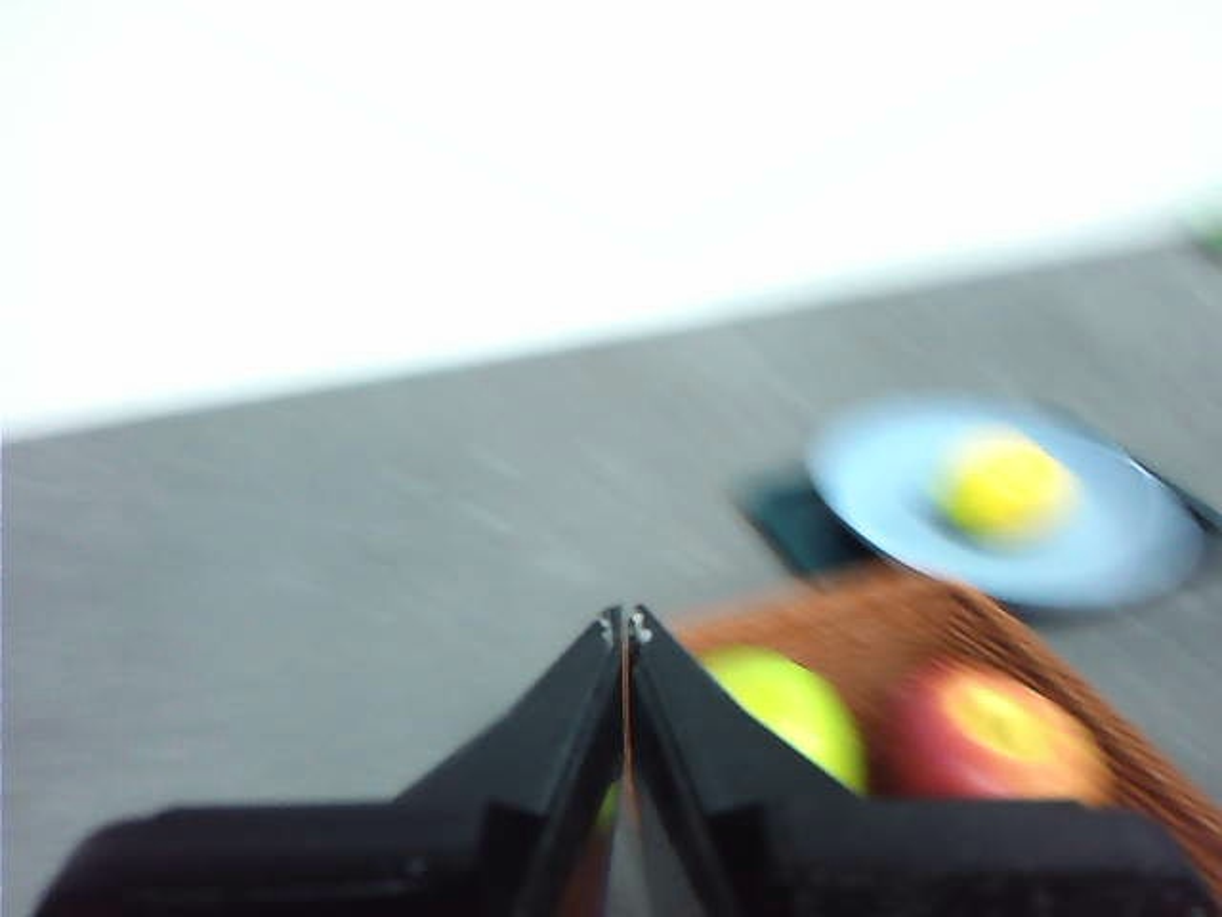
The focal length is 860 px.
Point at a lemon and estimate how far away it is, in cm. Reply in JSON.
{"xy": [1007, 488], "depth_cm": 51.3}
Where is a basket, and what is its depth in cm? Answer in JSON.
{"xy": [1117, 755], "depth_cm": 33.9}
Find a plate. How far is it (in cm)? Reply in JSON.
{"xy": [1131, 547], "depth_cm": 52.3}
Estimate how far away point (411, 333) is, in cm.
78.5
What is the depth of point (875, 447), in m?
0.61
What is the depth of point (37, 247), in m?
0.65
